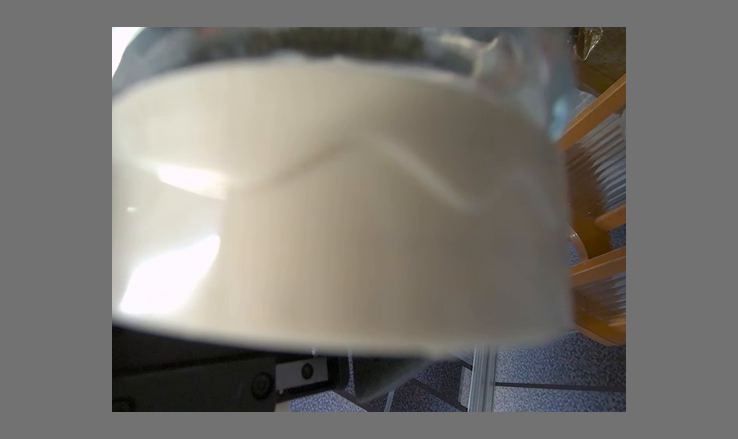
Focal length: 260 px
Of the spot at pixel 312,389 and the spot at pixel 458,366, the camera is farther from the spot at pixel 458,366.
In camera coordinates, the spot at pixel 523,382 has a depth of 22.7 inches.
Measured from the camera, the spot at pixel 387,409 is 22.4 inches away.
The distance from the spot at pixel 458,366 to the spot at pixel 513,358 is 4.7 inches.
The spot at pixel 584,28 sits 13.4 inches from the camera.
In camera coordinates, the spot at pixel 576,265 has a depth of 11.3 inches.
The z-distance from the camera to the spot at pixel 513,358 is 24.6 inches.
